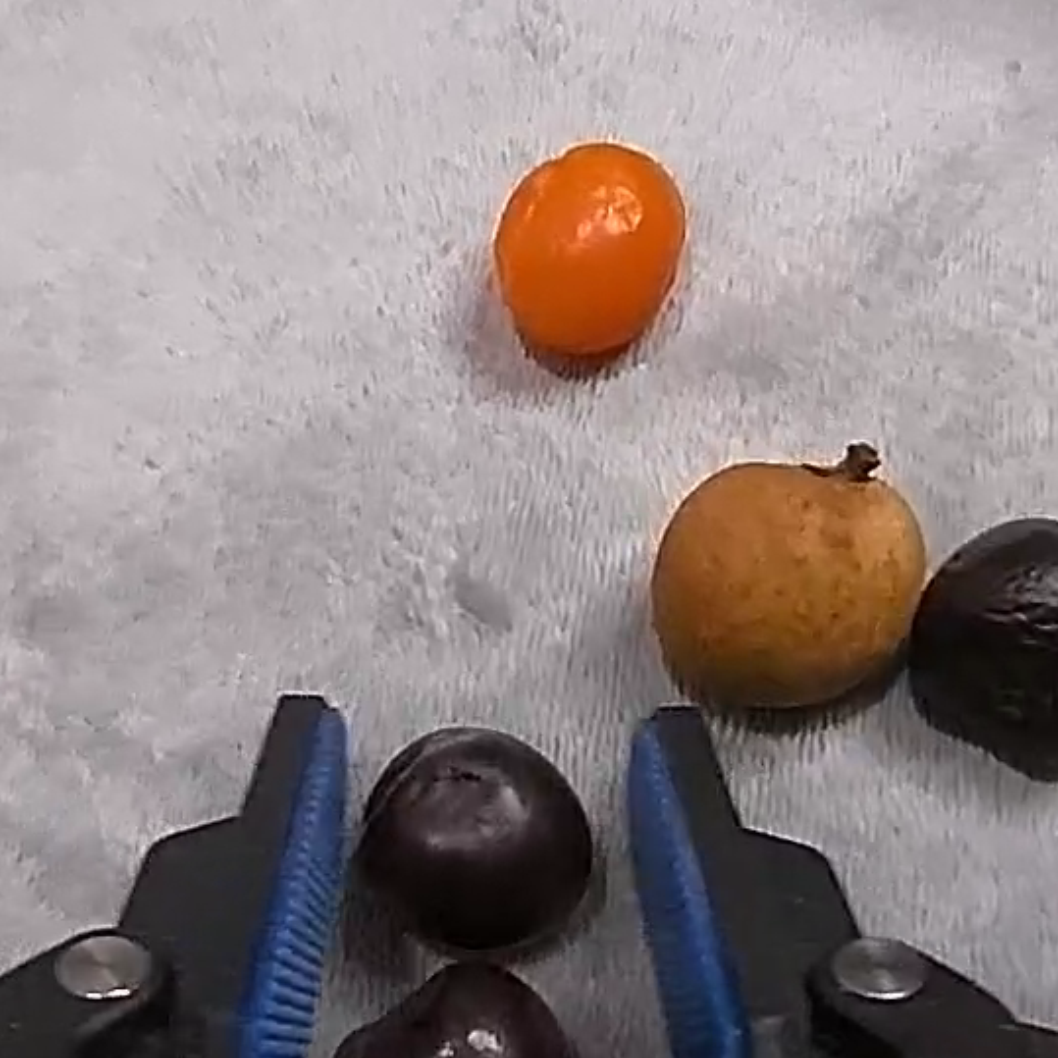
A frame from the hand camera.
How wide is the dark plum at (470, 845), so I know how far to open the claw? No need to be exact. I'd estimate 2 cm.
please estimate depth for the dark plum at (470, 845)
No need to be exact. I'd estimate 11 cm.
